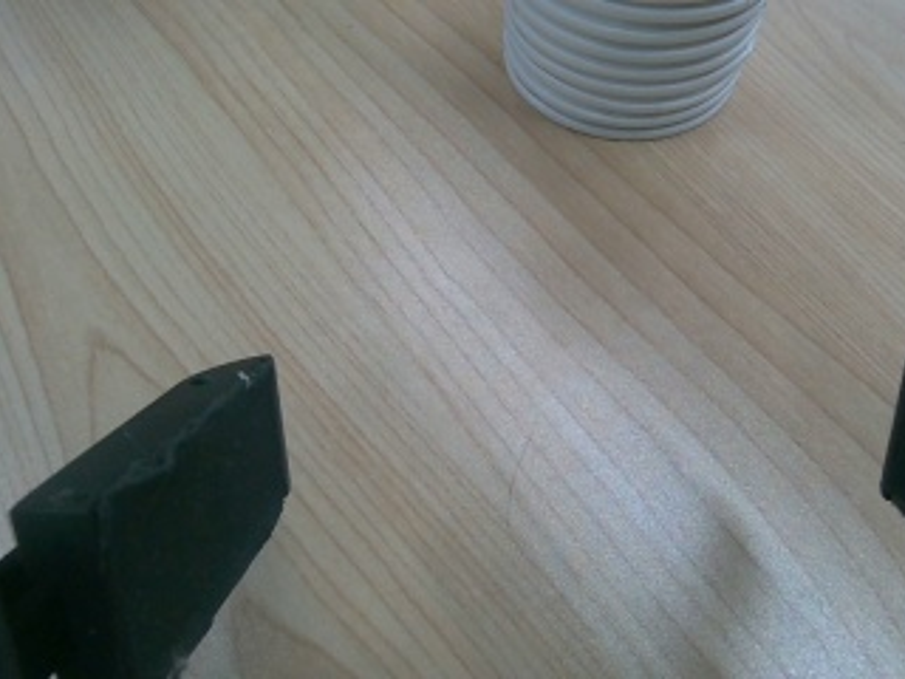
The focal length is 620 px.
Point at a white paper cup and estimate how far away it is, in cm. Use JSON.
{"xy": [623, 66], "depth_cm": 15.4}
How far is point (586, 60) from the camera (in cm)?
15.5
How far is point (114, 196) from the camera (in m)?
0.161
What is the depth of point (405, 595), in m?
0.119
